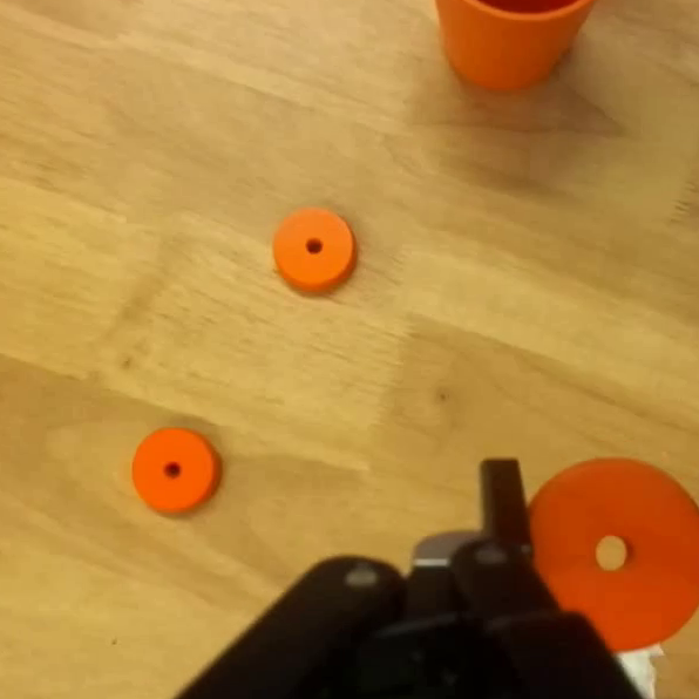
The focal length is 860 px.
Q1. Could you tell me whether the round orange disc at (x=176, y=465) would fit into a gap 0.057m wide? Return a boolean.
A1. True

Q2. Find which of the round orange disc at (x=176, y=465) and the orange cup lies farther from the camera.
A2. The round orange disc.

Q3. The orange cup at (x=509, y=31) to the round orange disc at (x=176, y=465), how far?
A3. 0.227m.

